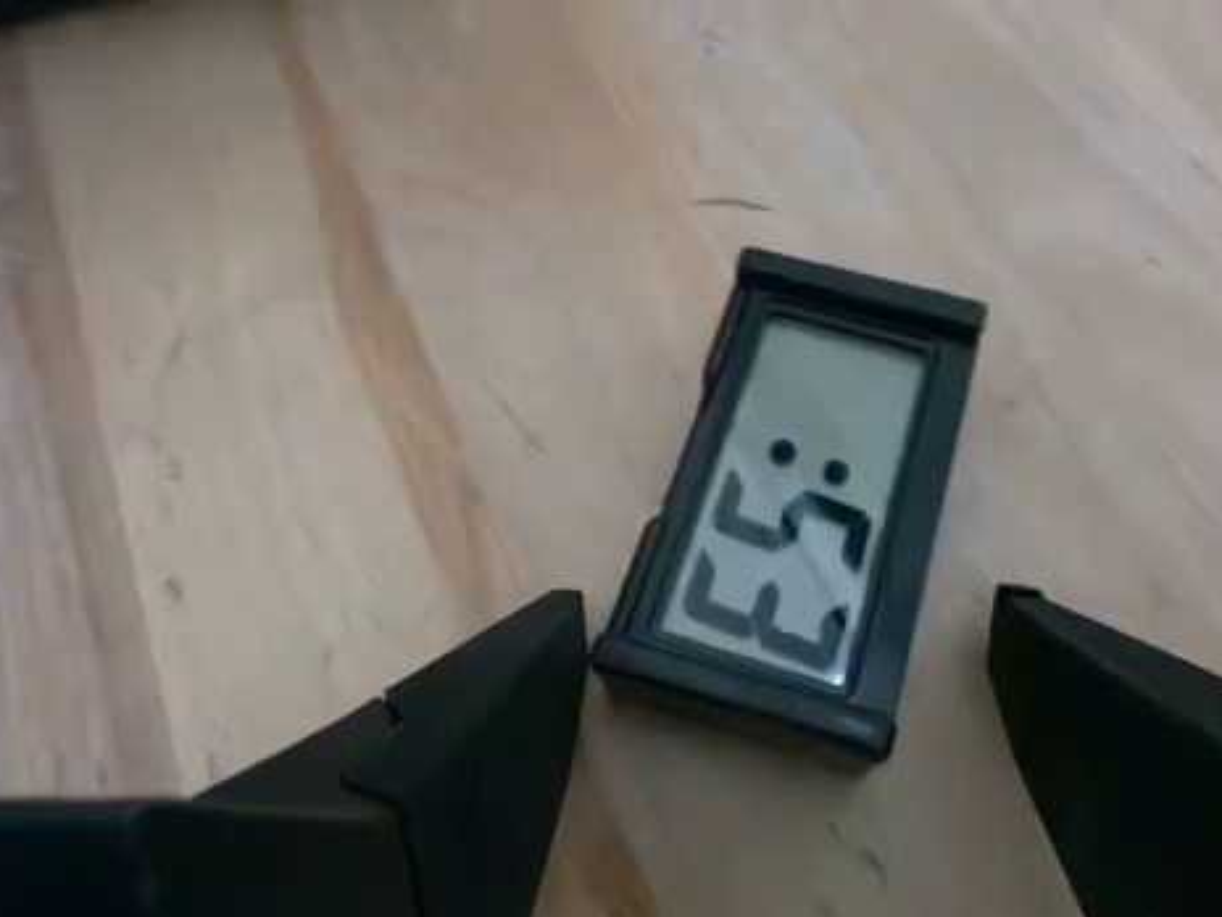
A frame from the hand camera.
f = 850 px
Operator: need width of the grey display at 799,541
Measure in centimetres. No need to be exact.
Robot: 3
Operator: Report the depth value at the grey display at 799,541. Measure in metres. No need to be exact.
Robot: 0.10
